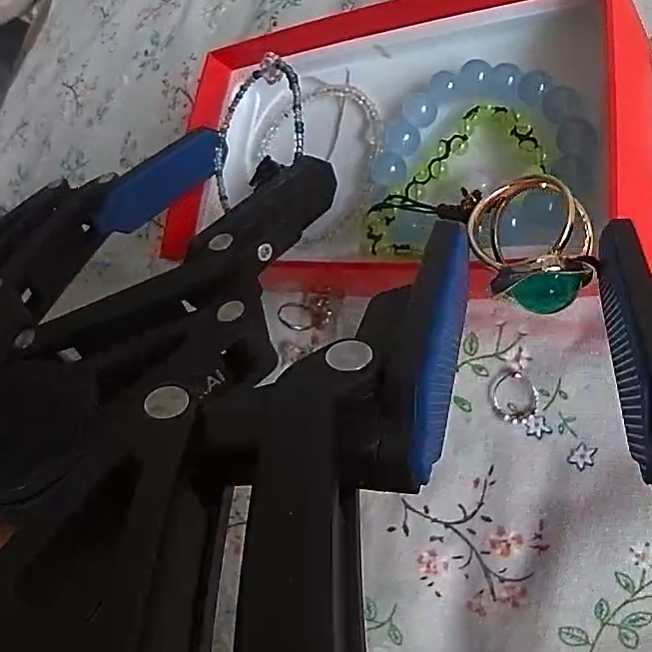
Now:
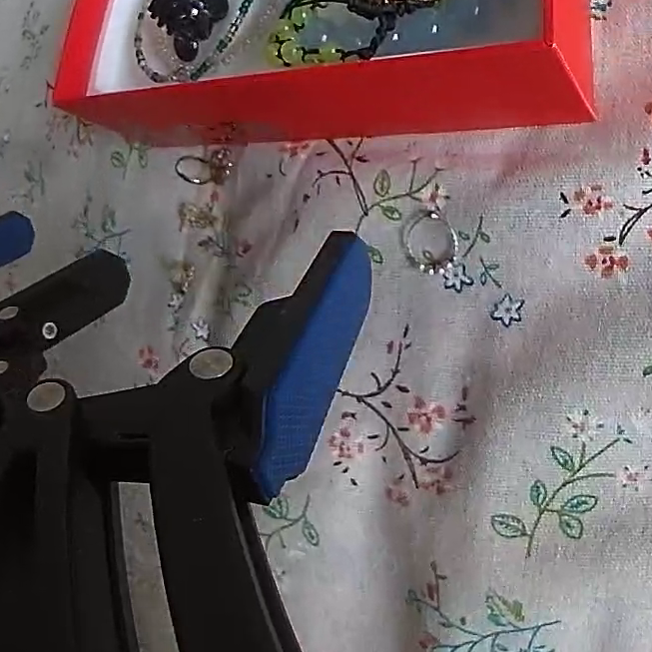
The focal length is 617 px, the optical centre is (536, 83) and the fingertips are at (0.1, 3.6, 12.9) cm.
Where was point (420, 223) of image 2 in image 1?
[505, 380]
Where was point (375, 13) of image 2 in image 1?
[461, 217]
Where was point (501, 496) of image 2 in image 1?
[569, 611]
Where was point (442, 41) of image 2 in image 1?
[522, 232]
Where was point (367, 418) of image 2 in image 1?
[453, 542]
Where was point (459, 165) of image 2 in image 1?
[541, 331]
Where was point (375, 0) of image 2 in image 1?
[461, 209]
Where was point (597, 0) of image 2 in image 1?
out of view
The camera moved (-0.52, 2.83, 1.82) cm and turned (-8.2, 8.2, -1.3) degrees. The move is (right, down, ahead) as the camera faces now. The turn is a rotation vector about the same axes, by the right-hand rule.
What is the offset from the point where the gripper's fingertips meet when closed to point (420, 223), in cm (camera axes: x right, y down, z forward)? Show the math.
Match in image 1: (505, 380)
Lens distortion: too large to triangulate
Depth ~ 17.6 cm
Right of the camera = (x - centre x) * depth / focal length = (420 - 536) * 17.6 / 617 = -3.3 cm
Down from the camera = (y - centre y) * depth / focal length = (223 - 83) * 17.6 / 617 = 4.0 cm
Offset = (right, down, depth) - fingertips = (-3.3, 4.0, 17.6) - (0.1, 3.6, 12.9) = (-3.4, 0.4, 4.7) cm
Between the fingers? no
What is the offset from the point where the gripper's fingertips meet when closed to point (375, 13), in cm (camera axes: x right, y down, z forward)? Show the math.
Match in image 1: (461, 217)
Lens distortion: small
With the camera's turn undone = (461, 217) rotated by (8.2, -8.2, 1.3) degrees = (369, 126)
Disparity in y = 126 - 13 = 113 px
Pixels from centre = 126 - 83 = 43 px
Depth = (focal length * move down - pixels from centre * move ahead) / disparity = (617 * 2.83 - 43 * 1.82) / 113 = (1746.11 - 78.26) / 113 = 1667.85 / 113 = 14.8 cm
Right of the camera = (x - centre x) * depth / focal length = (375 - 536) * 14.8 / 617 = -3.9 cm
Down from the camera = (y - centre y) * depth / focal length = (13 - 83) * 14.8 / 617 = -1.7 cm
Offset = (right, down, depth) - fingertips = (-3.9, -1.7, 14.8) - (0.1, 3.6, 12.9) = (-4.0, -5.3, 1.9) cm
Between the fingers? no
